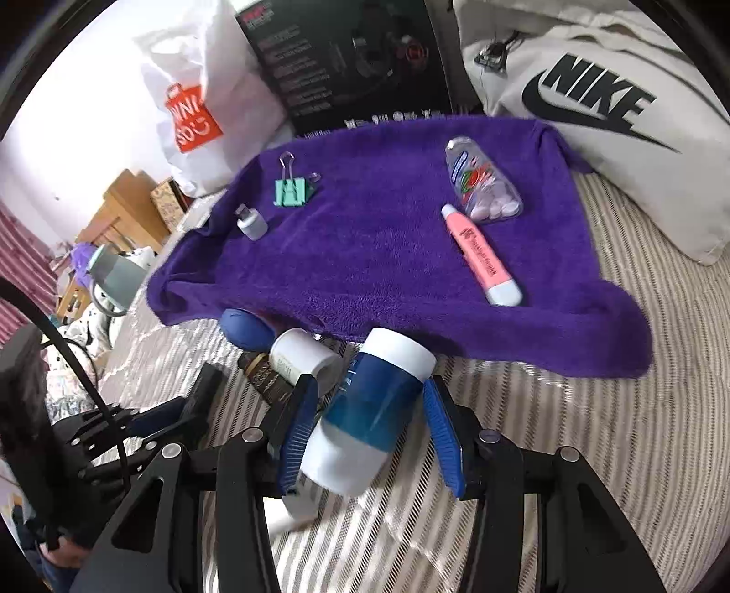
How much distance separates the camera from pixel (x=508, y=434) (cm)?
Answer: 11 cm
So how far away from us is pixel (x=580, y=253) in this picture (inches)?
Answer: 4 in
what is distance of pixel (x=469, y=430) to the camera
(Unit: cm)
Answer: 8 cm
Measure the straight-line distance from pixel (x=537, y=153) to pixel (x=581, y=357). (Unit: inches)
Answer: 7 in
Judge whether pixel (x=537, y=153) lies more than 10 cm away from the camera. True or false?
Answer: true
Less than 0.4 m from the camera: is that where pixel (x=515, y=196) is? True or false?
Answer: true
